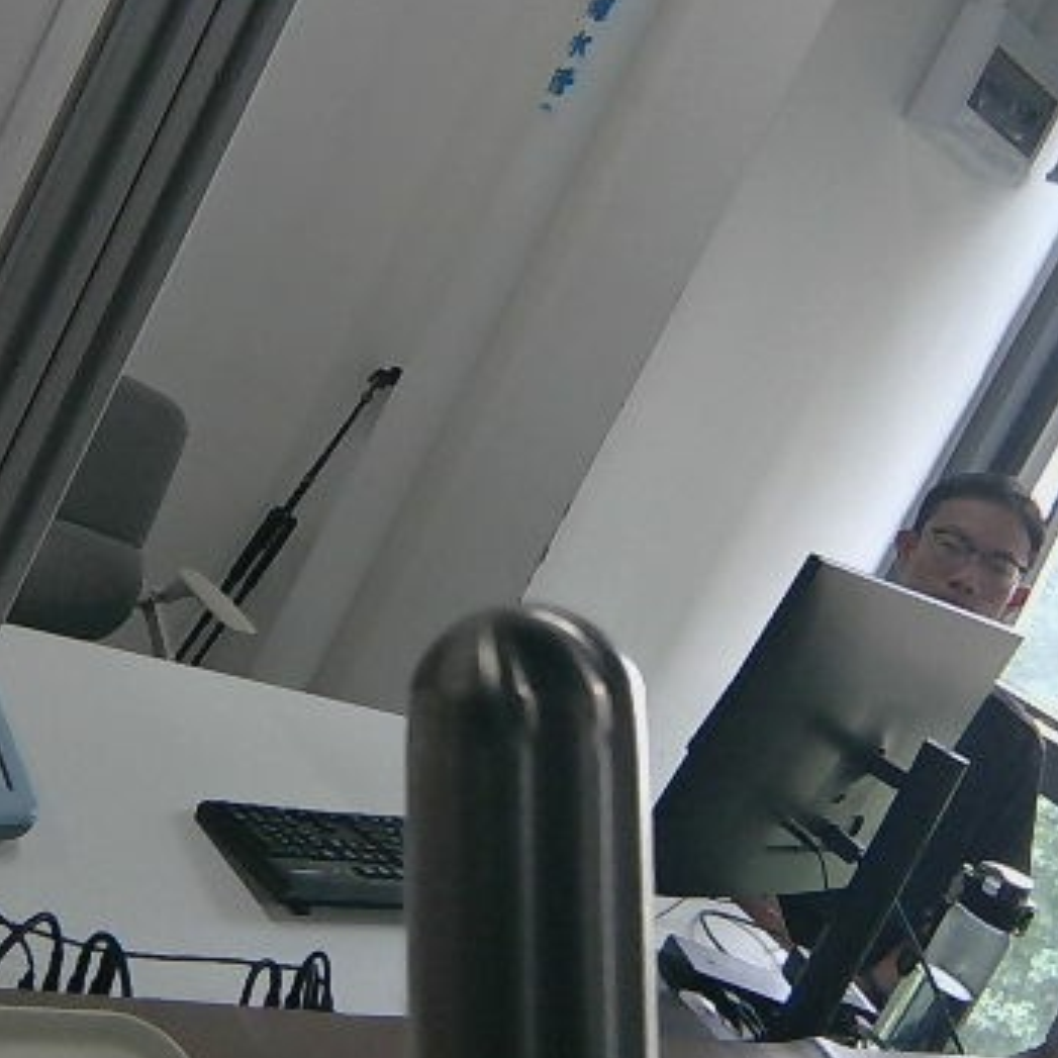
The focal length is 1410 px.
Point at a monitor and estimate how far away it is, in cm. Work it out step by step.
Location: (868, 668)
Endpoints: (724, 895), (918, 594)
Size in pixels = √((918 − 724)² + (895 − 594)²) = 358 px
Actual size ≈ 31.5 cm
Depth = focal length × actual size ÷ size in pixels = 1410 × 31.5 ÷ 358 = 124.1 cm
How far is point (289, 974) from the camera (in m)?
1.030
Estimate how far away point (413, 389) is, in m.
2.759
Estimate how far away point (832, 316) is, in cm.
269.9
